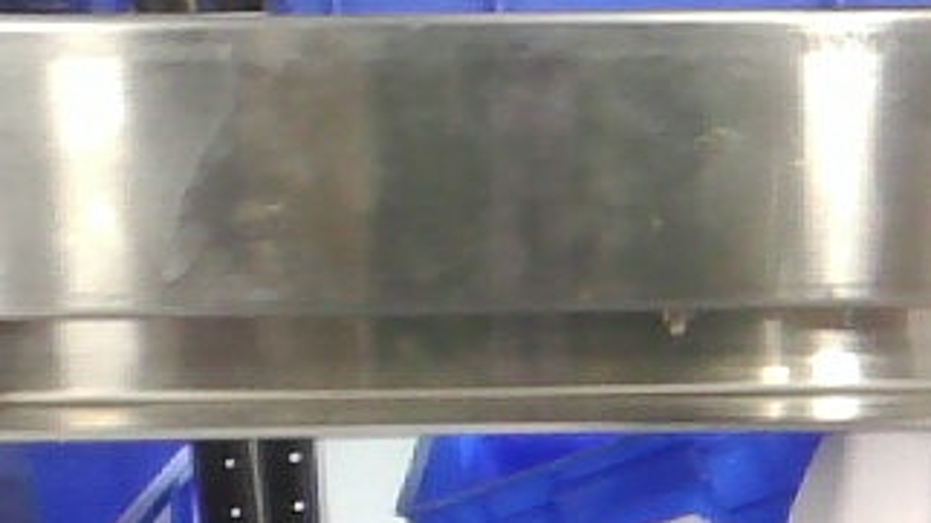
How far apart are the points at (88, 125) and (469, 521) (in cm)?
67.6
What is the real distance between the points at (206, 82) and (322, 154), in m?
0.030
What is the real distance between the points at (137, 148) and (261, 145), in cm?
2.8
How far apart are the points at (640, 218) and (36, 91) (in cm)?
13.9
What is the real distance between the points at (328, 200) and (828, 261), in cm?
11.5
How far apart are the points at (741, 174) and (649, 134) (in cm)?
2.3
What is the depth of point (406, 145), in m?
0.322
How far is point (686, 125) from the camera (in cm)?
31.9
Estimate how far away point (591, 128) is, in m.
0.322
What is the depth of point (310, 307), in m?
0.329
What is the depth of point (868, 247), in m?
0.326
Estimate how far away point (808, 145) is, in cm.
32.2
